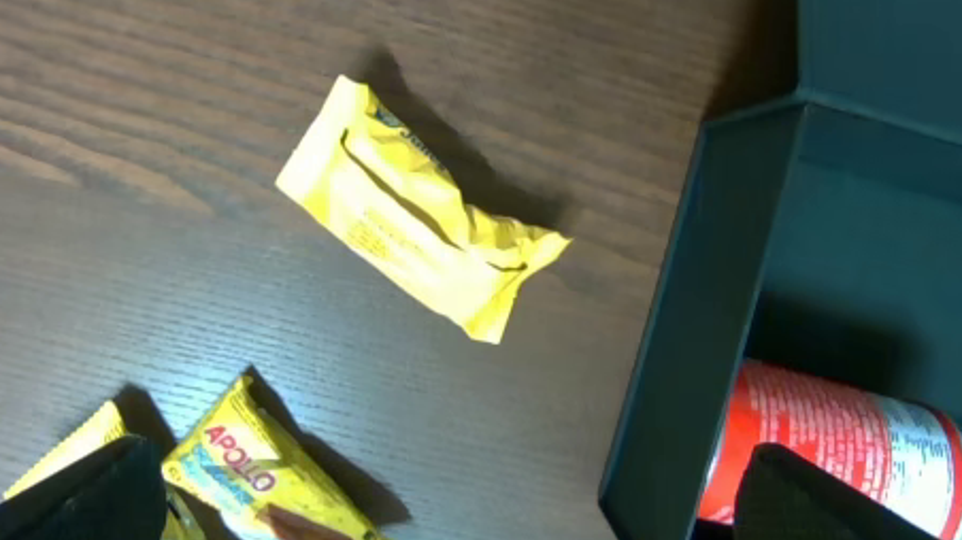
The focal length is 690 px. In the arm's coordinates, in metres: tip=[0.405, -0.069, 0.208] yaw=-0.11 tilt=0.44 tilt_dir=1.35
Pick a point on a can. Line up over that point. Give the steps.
Can: pixel (877, 441)
Where the gripper would land: (417, 304)
Offset right in the picture ≈ 0.168 m
Offset up in the picture ≈ -0.043 m
Picture right, in the arm's axes = (cos(yaw), sin(yaw)) = (cos(-0.11), sin(-0.11)) = (0.994, -0.110)
Picture up, in the arm's axes = (-sin(yaw), cos(yaw)) = (0.110, 0.994)
Move = offset right × picture right + offset up × picture up = 0.168 × (0.994, -0.110) + (-0.043) × (0.110, 0.994) = (0.162, -0.061) m
Goal = tip + move = (0.405, -0.069) + (0.162, -0.061) = (0.567, -0.130) m
Distance to move = √(0.162² + (-0.061)²) = 0.173 m
Lined up to begin with (within 0.02 m)? 0.173 ≥ 0.02, so no
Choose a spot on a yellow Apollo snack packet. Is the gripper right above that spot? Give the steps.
Yellow Apollo snack packet: pixel (367, 179)
Where the gripper would land: (417, 304)
Offset right in the picture ≈ -0.021 m
Offset up in the picture ≈ 0.051 m
Picture right, in the arm's axes = (cos(yaw), sin(yaw)) = (cos(-0.11), sin(-0.11)) = (0.994, -0.110)
Picture up, in the arm's axes = (-sin(yaw), cos(yaw)) = (0.110, 0.994)
Move = offset right × picture right + offset up × picture up = -0.021 × (0.994, -0.110) + 0.051 × (0.110, 0.994) = (-0.015, 0.053) m
Goal = tip + move = (0.405, -0.069) + (-0.015, 0.053) = (0.390, -0.016) m
Distance to move = √((-0.015)² + 0.053²) = 0.055 m
Lined up (within 0.02 m)? 0.055 ≥ 0.02, so no
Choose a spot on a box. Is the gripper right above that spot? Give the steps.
Box: pixel (892, 262)
Where the gripper would land: (417, 304)
Offset right in the picture ≈ 0.218 m
Offset up in the picture ≈ 0.019 m
Picture right, in the arm's axes = (cos(yaw), sin(yaw)) = (cos(-0.11), sin(-0.11)) = (0.994, -0.110)
Picture up, in the arm's axes = (-sin(yaw), cos(yaw)) = (0.110, 0.994)
Move = offset right × picture right + offset up × picture up = 0.218 × (0.994, -0.110) + 0.019 × (0.110, 0.994) = (0.219, -0.005) m
Goal = tip + move = (0.405, -0.069) + (0.219, -0.005) = (0.624, -0.074) m
Distance to move = √(0.219² + (-0.005)²) = 0.219 m
Lined up (within 0.02 m)? 0.219 ≥ 0.02, so no
